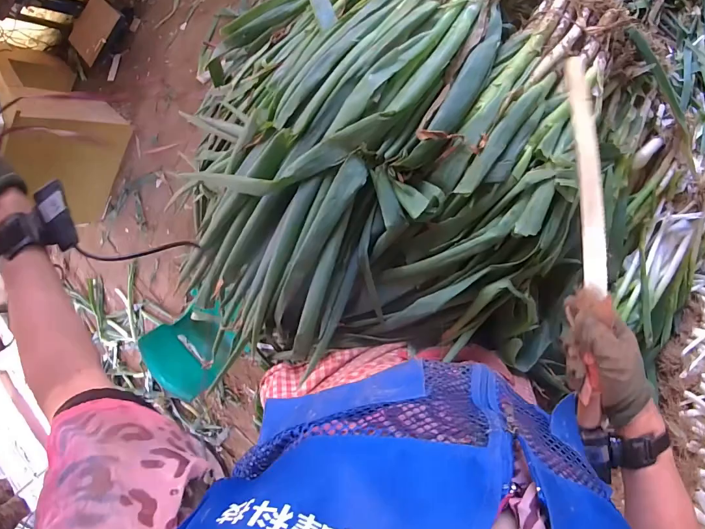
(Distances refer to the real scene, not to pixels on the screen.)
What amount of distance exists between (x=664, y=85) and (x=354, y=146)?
756 millimetres

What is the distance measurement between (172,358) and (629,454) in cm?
128.3

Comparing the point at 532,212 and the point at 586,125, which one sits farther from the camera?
the point at 532,212

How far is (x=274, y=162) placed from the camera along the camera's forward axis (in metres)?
0.595

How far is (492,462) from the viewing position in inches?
8.24

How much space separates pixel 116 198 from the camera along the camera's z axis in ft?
5.285

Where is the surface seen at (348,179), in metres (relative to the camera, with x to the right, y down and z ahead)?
(-0.007, -0.118, 0.551)

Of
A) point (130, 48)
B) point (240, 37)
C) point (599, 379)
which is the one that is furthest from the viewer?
point (130, 48)

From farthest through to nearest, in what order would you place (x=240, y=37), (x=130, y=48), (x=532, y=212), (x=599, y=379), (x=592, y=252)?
(x=130, y=48) → (x=240, y=37) → (x=532, y=212) → (x=592, y=252) → (x=599, y=379)

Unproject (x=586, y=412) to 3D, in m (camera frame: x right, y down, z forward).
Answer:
(0.249, 0.163, 0.359)

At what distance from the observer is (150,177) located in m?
1.532

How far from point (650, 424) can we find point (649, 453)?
0.103 ft

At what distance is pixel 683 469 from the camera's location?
652mm

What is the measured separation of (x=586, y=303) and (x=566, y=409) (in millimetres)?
128

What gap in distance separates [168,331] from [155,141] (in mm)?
772

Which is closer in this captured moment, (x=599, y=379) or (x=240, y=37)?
(x=599, y=379)

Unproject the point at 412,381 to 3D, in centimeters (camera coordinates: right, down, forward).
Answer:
(4.9, 9.9, 32.5)

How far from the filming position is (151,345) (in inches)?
47.27

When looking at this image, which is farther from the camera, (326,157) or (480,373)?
(326,157)

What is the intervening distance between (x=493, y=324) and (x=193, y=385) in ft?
3.279

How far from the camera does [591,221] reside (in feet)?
1.301

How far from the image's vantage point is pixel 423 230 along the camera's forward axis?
0.595 m

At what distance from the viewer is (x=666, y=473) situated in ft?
0.903
